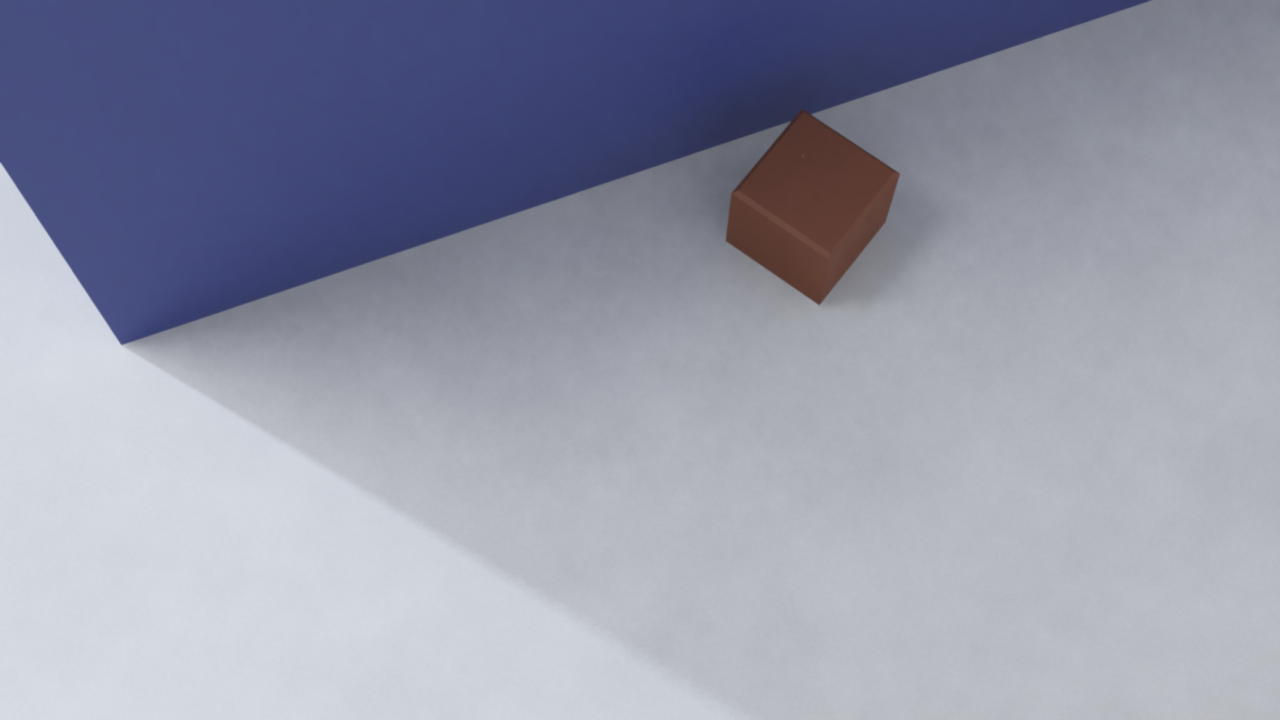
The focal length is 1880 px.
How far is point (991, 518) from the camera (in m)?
0.507
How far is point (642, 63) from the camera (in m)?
0.488
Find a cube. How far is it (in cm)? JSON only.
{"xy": [810, 206], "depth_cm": 50.4}
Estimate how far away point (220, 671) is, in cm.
49.0
